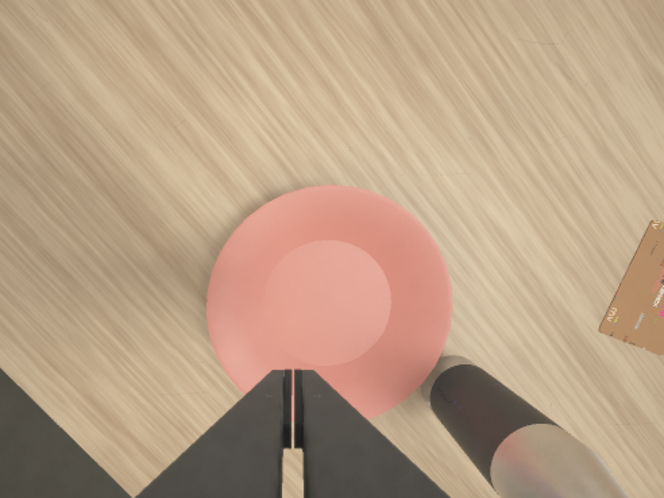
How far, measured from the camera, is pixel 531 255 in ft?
0.81

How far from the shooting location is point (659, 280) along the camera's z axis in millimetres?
263

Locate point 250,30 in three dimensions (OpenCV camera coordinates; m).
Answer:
(-0.053, -0.137, 0.206)

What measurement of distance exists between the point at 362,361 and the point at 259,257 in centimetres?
10.1

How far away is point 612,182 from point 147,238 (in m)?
0.32

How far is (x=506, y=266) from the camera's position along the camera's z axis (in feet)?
0.81

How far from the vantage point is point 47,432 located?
1.491 ft

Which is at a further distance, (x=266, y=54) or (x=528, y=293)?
(x=528, y=293)

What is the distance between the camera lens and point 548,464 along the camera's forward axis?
0.481ft

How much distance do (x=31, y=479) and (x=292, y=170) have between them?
0.56 meters

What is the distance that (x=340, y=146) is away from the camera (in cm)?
22.1

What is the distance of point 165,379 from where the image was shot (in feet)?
0.70

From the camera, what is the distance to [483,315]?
0.25 metres

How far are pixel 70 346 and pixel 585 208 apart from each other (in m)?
0.36

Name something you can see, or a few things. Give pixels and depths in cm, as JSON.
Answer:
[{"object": "card", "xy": [657, 288], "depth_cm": 26.4}, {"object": "bottle", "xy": [552, 478], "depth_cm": 14.3}, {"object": "plate", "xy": [332, 296], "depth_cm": 22.4}]

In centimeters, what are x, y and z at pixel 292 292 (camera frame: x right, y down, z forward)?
(-2.9, 2.9, 22.0)

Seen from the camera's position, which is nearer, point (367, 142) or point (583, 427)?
point (367, 142)
